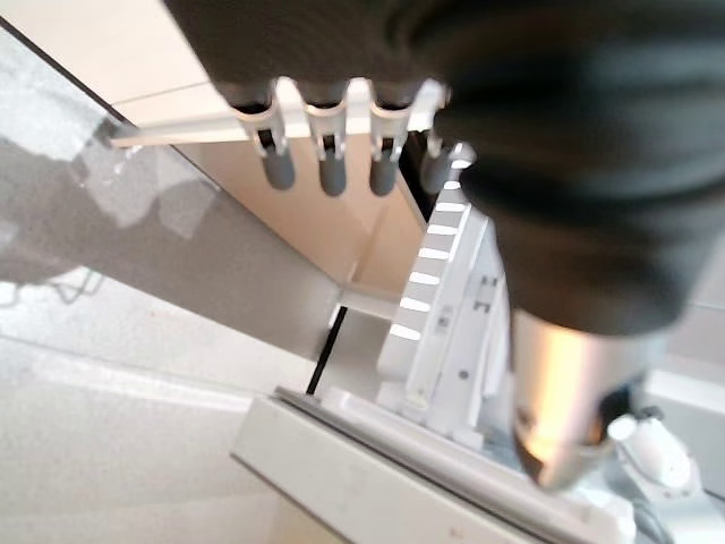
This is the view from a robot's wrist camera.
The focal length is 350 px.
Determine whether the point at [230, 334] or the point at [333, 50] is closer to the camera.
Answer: the point at [333, 50]
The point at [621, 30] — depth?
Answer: ~1.6 inches
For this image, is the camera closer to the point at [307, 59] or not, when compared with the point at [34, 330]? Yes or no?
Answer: yes
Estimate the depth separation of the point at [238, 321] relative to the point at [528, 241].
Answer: ~32.6 inches
